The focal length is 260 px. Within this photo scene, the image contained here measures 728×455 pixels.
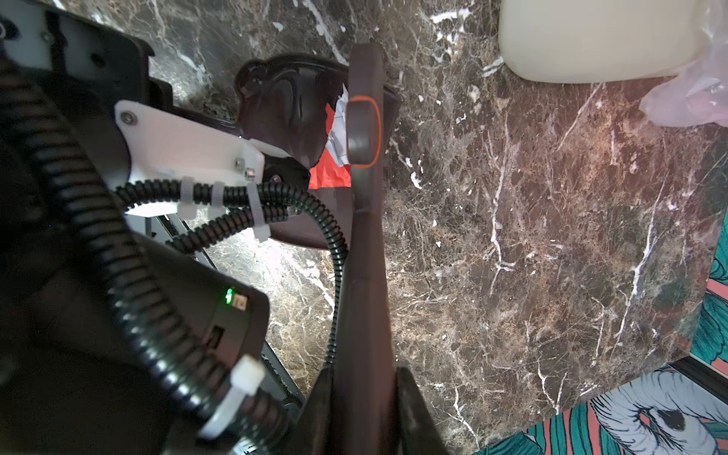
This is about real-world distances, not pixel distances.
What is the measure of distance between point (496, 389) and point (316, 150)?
1.597ft

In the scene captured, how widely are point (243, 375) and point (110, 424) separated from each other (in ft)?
0.089

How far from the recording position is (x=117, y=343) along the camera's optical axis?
0.062 m

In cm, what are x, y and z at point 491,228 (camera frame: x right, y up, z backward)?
(17.1, 0.9, -33.5)

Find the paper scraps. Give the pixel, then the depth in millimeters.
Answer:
[330,171], 265 millimeters

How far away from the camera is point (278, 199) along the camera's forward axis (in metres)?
0.134

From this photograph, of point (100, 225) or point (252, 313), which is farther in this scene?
point (252, 313)

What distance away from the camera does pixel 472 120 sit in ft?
0.921

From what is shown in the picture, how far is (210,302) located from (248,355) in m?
0.020

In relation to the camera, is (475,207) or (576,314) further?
(576,314)

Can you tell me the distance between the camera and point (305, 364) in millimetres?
363

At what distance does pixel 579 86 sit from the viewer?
0.287 meters

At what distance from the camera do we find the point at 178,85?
0.740ft

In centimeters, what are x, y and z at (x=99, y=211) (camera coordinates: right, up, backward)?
(-6.9, 0.6, -6.7)

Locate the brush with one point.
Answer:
[364, 236]

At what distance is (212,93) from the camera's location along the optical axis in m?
0.232

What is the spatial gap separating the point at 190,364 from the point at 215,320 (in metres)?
0.015

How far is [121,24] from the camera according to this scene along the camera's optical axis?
20.6cm
